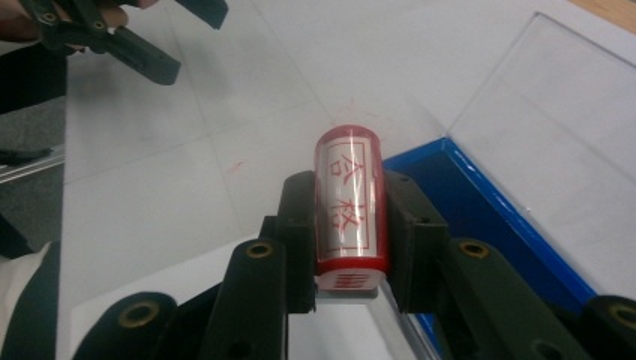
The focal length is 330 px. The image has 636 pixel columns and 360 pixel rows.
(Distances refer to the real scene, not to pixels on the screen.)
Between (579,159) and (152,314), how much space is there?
0.881 ft

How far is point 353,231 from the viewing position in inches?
3.31

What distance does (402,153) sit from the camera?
212 millimetres

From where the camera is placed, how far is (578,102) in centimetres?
18.5

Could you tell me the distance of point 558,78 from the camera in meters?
0.174

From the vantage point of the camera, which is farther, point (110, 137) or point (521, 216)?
point (110, 137)

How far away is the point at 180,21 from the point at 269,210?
0.263m

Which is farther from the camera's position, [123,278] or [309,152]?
[309,152]

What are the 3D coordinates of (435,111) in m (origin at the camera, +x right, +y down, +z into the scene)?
(0.093, -0.053, 0.256)

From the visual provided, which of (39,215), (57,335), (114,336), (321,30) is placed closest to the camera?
(114,336)

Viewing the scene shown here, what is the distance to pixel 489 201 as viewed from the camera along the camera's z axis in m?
0.188

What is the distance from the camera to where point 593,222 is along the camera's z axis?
0.643 feet

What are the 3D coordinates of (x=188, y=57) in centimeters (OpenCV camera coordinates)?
(-12.4, -11.7, 31.2)

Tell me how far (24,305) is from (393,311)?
267 millimetres

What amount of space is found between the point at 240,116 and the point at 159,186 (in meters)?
0.082

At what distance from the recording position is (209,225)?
20.6 cm

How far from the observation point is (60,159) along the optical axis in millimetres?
1151

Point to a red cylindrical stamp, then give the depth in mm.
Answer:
(350, 198), 88 mm
